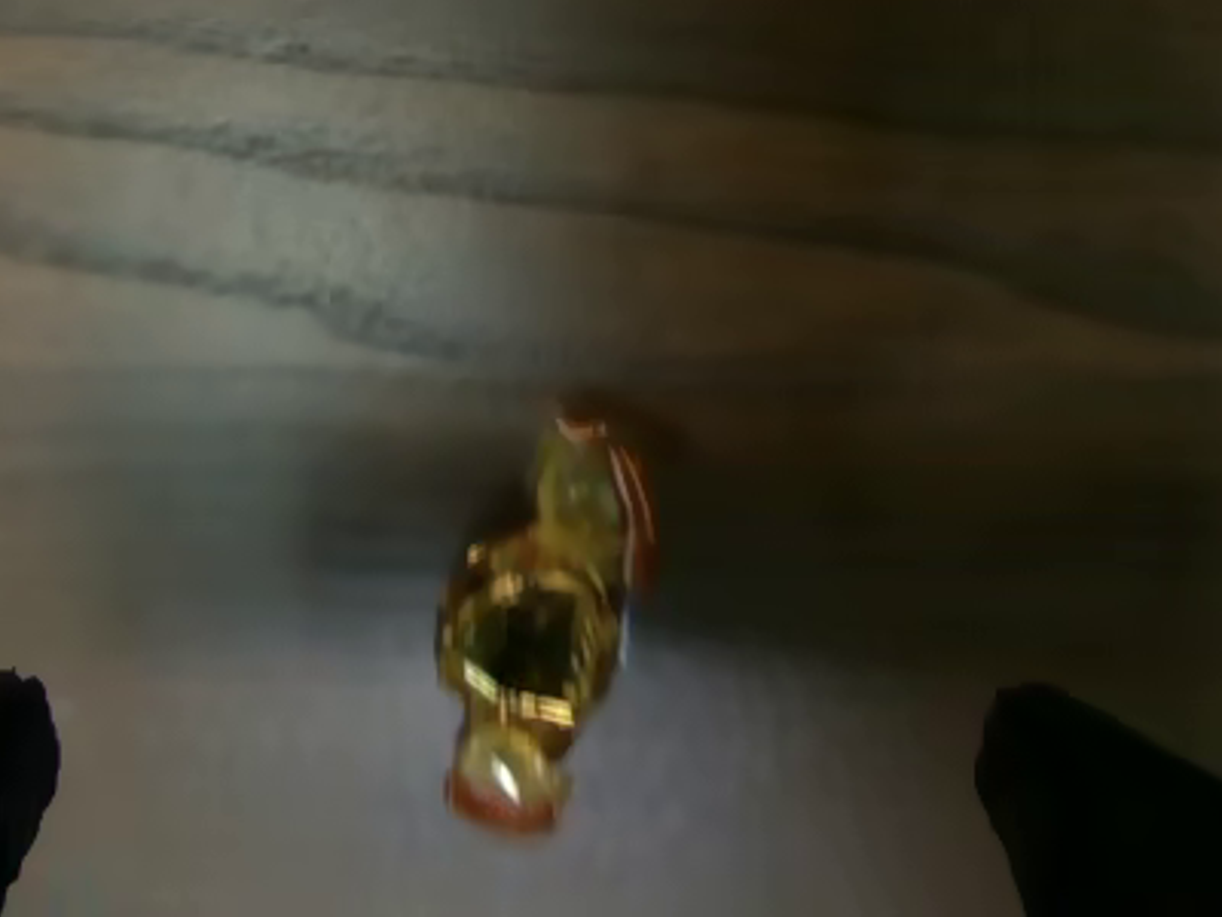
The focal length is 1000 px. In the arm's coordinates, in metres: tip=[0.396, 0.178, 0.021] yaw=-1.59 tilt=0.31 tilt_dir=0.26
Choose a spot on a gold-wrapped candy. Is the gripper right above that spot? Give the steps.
Gold-wrapped candy: pixel (539, 618)
Where the gripper would land: (547, 591)
Gap right in the picture: about -0.001 m
Gap up in the picture: about -0.004 m
Picture right, in the arm's axes = (cos(yaw), sin(yaw)) = (cos(-1.59), sin(-1.59)) = (-0.019, -1.000)
Picture up, in the arm's axes = (-sin(yaw), cos(yaw)) = (1.000, -0.019)
Move = gap right * picture right + gap up * picture up = -0.001 * (-0.019, -1.000) + (-0.004) * (1.000, -0.019) = (-0.004, 0.001) m
New position = tip + move = (0.396, 0.178) + (-0.004, 0.001) = (0.392, 0.179) m
Distance to move = sqrt((-0.004)^2 + 0.001^2) = 0.004 m
Lined up (within 0.02 m)? 0.004 < 0.02, so yes
